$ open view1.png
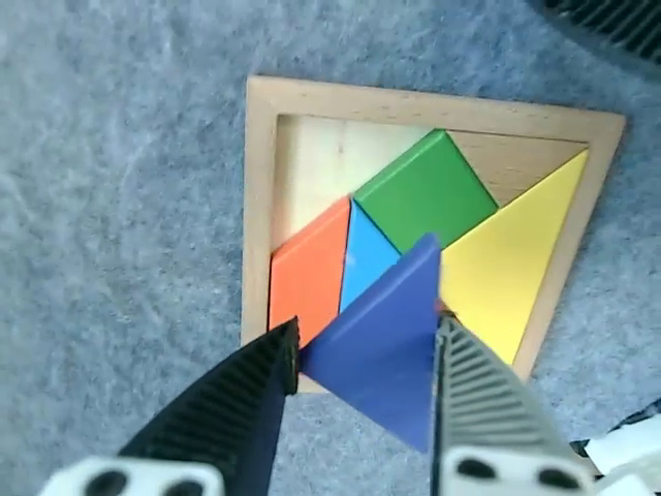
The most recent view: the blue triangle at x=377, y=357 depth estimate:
12.3 centimeters
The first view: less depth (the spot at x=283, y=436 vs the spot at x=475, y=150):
The spot at x=475, y=150
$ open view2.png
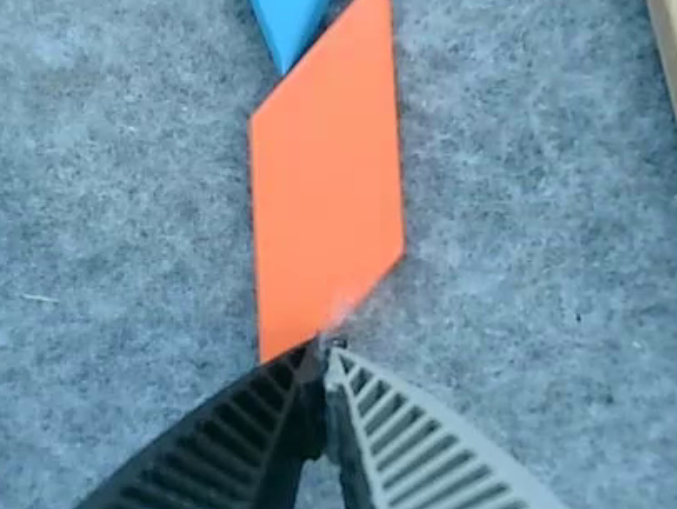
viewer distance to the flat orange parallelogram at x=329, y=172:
12.4 centimeters
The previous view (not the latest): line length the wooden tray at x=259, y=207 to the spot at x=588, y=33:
10.0 centimeters
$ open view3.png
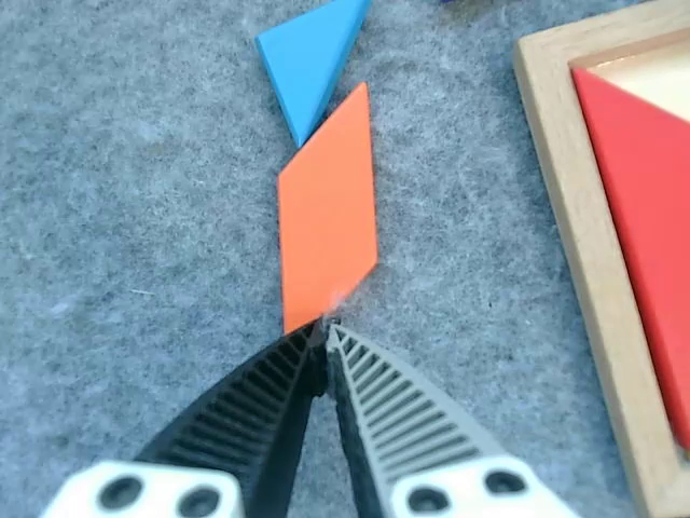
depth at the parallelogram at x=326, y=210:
12.4 centimeters
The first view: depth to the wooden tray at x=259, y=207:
15.3 centimeters
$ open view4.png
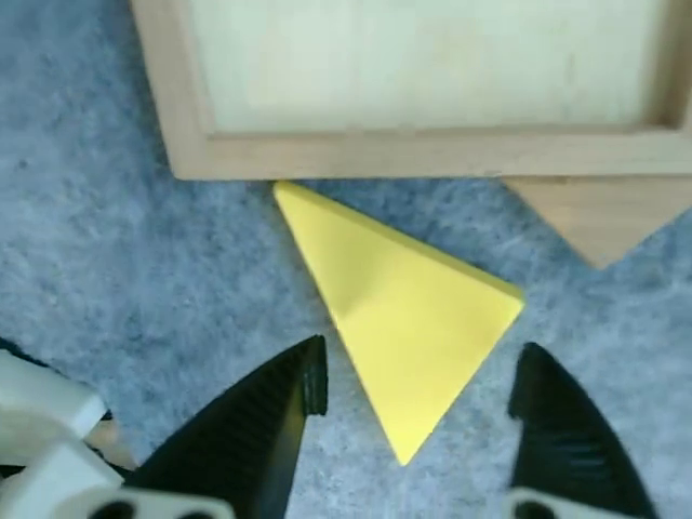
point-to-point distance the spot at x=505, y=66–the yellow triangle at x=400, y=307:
6.2 centimeters
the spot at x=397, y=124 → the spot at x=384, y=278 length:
3.8 centimeters
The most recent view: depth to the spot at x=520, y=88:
10.5 centimeters
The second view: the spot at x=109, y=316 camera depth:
13.7 centimeters
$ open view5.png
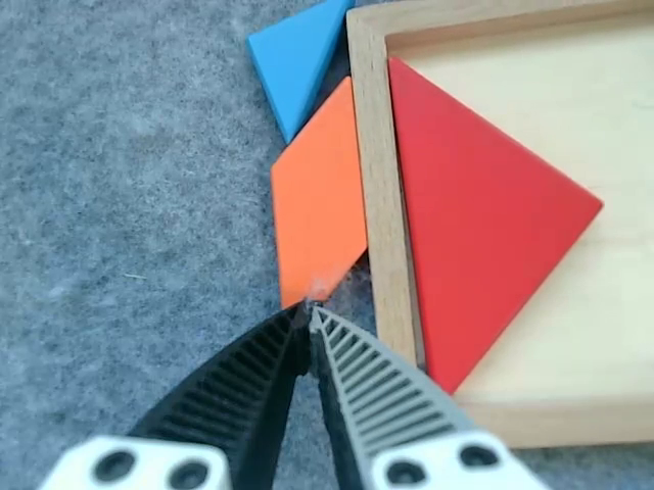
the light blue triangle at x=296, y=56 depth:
12.9 centimeters
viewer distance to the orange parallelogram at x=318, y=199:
12.5 centimeters
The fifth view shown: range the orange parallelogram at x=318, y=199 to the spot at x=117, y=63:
7.8 centimeters
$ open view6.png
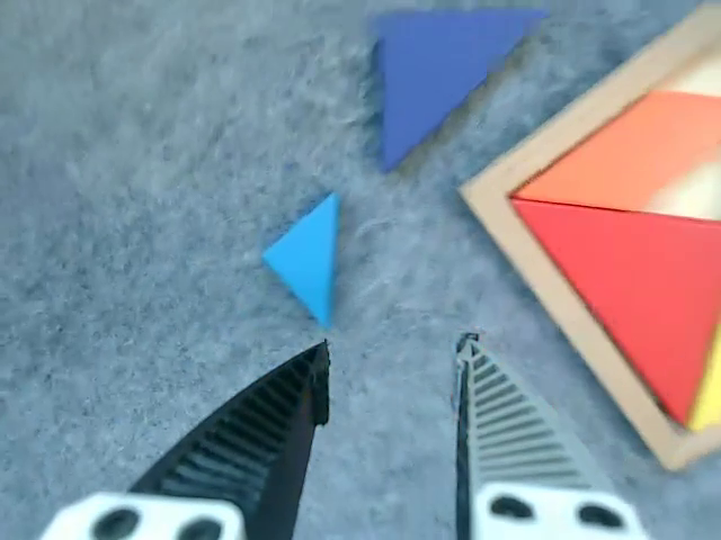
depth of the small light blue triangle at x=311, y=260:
17.0 centimeters
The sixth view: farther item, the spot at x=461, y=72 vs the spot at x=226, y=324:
The spot at x=226, y=324
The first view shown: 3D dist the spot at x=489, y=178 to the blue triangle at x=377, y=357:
7.2 centimeters
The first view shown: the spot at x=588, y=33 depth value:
10.0 centimeters
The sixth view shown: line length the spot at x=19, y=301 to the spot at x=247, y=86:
12.1 centimeters
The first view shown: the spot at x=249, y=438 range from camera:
8.5 centimeters
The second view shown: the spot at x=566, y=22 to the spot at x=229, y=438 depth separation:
3.2 centimeters
